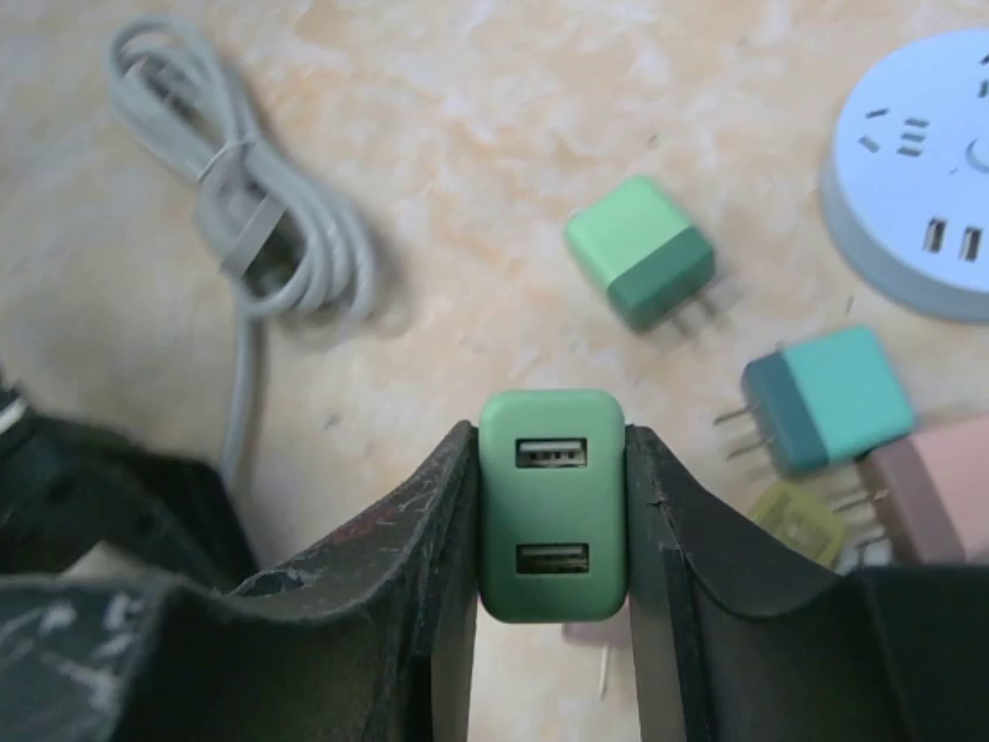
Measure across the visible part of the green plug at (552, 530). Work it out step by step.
Real size ~ 3.8 cm
Edges: (552, 390), (552, 620)
Apparent size = 620 - 390 = 230 px
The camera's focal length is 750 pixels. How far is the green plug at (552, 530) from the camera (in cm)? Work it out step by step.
Depth = focal length * real size / apparent size = 750 * 3.8 / 230 = 12.4 cm
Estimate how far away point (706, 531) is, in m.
0.090
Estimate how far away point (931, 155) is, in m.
0.265
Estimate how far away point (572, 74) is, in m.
0.331
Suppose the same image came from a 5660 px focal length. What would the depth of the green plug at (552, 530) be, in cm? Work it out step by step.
Depth = focal length * real size / apparent size = 5660 * 3.8 / 230 = 93.5 cm
